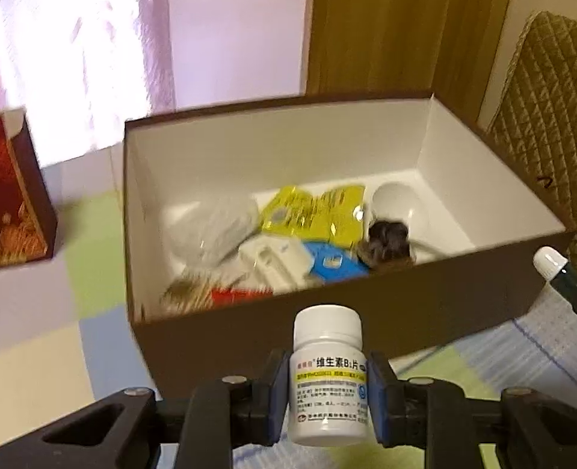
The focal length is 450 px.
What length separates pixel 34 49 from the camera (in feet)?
3.691

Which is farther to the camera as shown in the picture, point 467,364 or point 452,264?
point 467,364

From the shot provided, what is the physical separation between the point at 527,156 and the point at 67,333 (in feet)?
2.854

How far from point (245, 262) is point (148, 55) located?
3.856 feet

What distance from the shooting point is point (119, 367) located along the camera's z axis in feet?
1.127

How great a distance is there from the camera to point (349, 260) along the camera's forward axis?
41.8cm

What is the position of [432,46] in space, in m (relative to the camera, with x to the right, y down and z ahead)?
(0.271, -0.367, 0.786)

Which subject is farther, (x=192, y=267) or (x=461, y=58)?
(x=461, y=58)

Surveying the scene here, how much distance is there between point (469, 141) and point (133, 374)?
1.287ft

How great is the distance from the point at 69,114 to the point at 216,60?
623mm

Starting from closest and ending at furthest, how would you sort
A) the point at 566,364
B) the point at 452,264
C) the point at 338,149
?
the point at 452,264 < the point at 566,364 < the point at 338,149

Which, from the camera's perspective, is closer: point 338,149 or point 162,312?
point 162,312

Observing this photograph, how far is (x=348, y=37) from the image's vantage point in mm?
681

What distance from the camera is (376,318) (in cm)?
30.3

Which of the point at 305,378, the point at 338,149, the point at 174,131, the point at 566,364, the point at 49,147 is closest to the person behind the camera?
the point at 305,378

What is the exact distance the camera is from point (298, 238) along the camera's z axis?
0.452 meters

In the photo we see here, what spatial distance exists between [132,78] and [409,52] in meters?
0.958

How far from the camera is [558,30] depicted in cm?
68.5

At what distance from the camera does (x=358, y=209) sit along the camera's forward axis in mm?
450

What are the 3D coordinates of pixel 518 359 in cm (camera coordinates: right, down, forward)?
(20.6, 11.2, 35.7)

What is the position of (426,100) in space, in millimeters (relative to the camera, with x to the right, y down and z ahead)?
(155, -156, 484)

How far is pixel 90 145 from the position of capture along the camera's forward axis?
144.1cm

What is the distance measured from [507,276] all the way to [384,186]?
0.179 m
